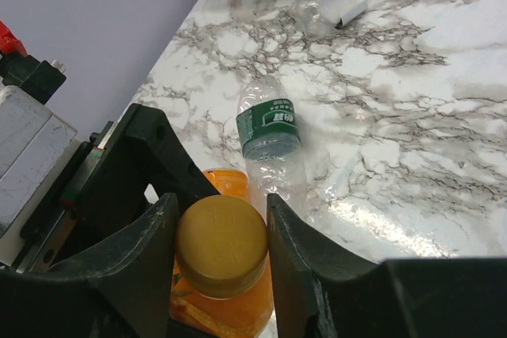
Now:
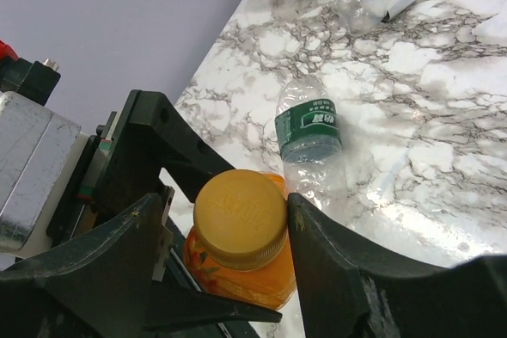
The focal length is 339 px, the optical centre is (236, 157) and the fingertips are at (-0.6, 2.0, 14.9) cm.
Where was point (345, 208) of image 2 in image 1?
[304, 202]
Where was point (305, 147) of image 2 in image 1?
[267, 144]
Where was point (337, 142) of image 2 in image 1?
[296, 139]
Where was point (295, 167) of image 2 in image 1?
[257, 163]
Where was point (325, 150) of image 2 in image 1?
[285, 147]
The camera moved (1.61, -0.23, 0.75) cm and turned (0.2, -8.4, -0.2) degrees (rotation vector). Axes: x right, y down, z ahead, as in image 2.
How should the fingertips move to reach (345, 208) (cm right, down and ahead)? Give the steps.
Same point in image 1: (304, 202)
Lens distortion: small
Corrected for the turn = (304, 202) rotated by (-0.2, 8.4, 0.2) degrees = (358, 205)
Disparity in x = 358 - 345 = 13 px
Pixels from centre = 358 - 236 = 122 px
Depth = (focal length · move right - pixels from centre · move ahead) / disparity = (339 · 1.61 - 122 · 0.75) / 13 = (545.79 - 91.5) / 13 = 454.29 / 13 = 34.9 cm
Right of the camera = (x - centre x) · depth / focal length = (345 - 236) · 34.9 / 339 = 11.2 cm
Down from the camera = (y - centre y) · depth / focal length = (208 - 157) · 34.9 / 339 = 5.3 cm
Offset = (right, down, depth) - fingertips = (11.2, 5.3, 34.9) - (-0.6, 2.0, 14.9) = (11.8, 3.3, 20.0) cm
Between the fingers? no
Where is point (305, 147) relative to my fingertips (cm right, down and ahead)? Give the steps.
Same point in image 1: (267, 144)
Lens distortion: small
Corrected for the turn = (267, 144) rotated by (-0.2, 8.4, 0.2) degrees = (318, 145)
Disparity in x = 318 - 305 = 13 px
Pixels from centre = 318 - 236 = 82 px
Depth = (focal length · move right - pixels from centre · move ahead) / disparity = (339 · 1.61 - 82 · 0.75) / 13 = (545.79 - 61.5) / 13 = 484.29 / 13 = 37.3 cm
Right of the camera = (x - centre x) · depth / focal length = (305 - 236) · 37.3 / 339 = 7.6 cm
Down from the camera = (y - centre y) · depth / focal length = (147 - 157) · 37.3 / 339 = -1.1 cm
Offset = (right, down, depth) - fingertips = (7.6, -1.1, 37.3) - (-0.6, 2.0, 14.9) = (8.2, -3.1, 22.4) cm
Between the fingers? no
